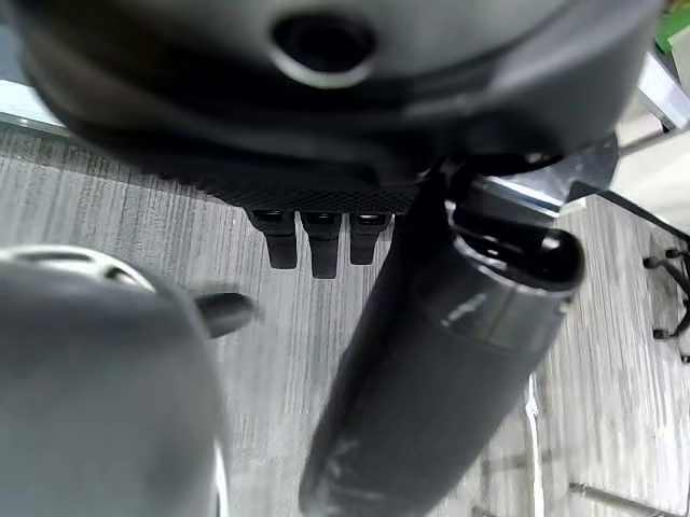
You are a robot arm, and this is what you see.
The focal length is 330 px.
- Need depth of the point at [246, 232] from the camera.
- Somewhere near 660mm.
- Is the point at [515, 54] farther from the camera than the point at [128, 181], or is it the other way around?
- the point at [128, 181]
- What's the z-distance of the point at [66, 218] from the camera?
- Depth: 525mm.
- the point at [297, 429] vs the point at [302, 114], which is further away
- The point at [297, 429] is the farther one.
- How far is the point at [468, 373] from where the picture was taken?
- Roughly 61mm from the viewpoint.
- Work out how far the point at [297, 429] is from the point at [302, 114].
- Just about 700mm.
